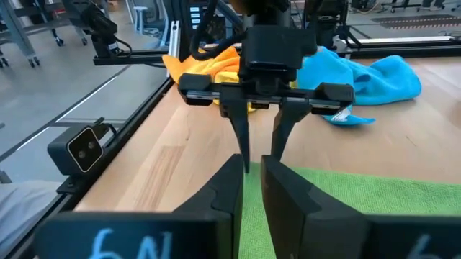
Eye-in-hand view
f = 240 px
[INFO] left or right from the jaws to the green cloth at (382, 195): right
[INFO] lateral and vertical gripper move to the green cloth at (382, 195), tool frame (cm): right by 14.5, down by 9.3
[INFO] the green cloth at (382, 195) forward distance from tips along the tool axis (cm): 10.5
